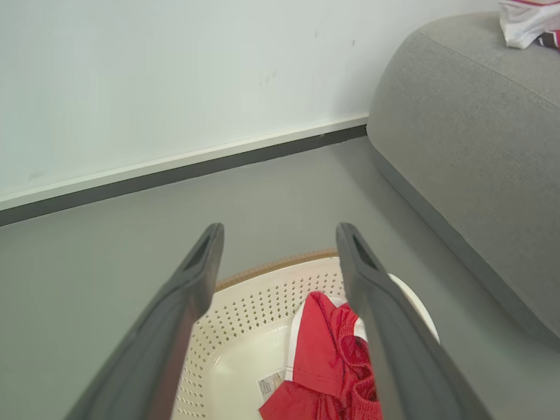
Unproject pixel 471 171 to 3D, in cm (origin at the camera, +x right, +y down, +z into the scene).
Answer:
(28.3, -5.7, 41.1)

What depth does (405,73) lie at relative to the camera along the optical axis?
0.490 m

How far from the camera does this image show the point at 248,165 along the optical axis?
0.716 meters

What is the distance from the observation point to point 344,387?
1.198 ft

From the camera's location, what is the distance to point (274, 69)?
57.9 cm

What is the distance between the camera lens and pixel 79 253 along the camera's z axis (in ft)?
1.768

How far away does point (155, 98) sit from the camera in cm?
52.9

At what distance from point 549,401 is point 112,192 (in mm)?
888

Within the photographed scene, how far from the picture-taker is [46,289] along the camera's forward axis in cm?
48.7

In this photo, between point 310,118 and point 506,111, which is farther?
point 310,118

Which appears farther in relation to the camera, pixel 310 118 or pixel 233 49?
pixel 310 118

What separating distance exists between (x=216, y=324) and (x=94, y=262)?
0.306m

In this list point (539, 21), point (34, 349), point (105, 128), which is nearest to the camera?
point (539, 21)

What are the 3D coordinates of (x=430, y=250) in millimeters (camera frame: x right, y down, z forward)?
(310, 83, 567)

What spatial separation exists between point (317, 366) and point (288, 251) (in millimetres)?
226

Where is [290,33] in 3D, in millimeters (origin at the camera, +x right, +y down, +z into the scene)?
(21, -338, 543)

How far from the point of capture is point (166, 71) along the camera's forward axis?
50.6 cm

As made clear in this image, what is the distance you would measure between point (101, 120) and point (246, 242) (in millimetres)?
356

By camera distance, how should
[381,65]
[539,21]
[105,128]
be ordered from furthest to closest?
[381,65], [105,128], [539,21]

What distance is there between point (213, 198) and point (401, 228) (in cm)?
41.9

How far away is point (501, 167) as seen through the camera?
0.372 meters

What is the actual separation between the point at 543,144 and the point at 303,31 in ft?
1.448

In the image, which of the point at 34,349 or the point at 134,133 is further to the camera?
the point at 134,133
